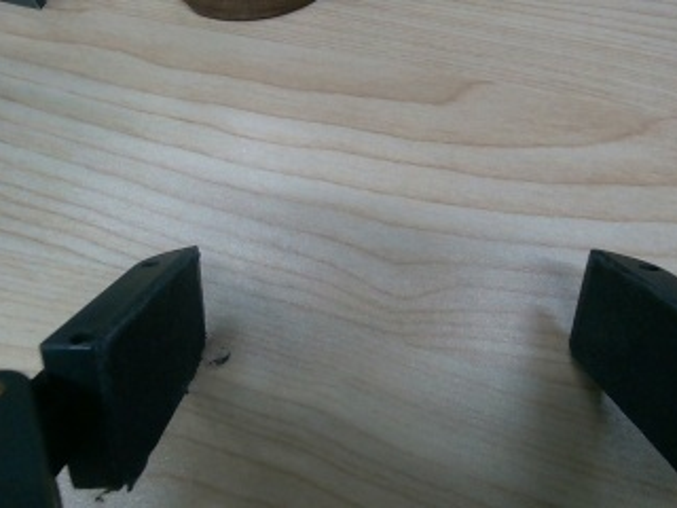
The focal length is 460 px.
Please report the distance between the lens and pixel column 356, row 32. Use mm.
It's roughly 150 millimeters from the lens.
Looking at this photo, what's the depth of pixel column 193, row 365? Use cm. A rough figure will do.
It's about 9 centimeters away.
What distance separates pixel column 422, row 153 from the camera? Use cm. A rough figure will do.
13 centimeters or so.
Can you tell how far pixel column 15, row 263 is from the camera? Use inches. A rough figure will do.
Its depth is about 4 inches.
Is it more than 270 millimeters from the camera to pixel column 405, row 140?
No.
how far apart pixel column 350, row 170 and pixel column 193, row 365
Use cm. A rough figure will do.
6 centimeters
